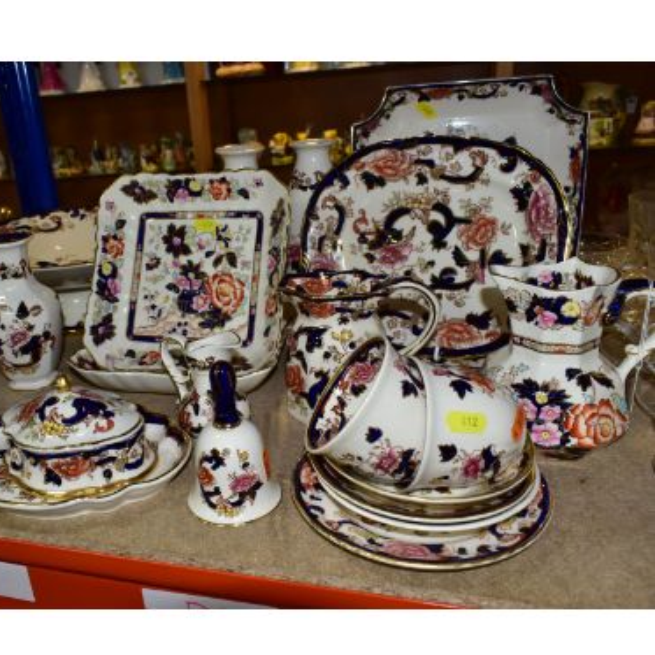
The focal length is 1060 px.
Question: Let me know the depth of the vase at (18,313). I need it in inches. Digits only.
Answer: 37.7

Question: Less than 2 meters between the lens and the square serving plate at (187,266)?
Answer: yes

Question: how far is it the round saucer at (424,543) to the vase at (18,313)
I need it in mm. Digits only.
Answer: 430

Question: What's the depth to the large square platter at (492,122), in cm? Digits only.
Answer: 101.9

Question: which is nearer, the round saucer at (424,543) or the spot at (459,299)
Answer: round saucer at (424,543)

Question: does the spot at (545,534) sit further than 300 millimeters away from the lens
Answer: yes

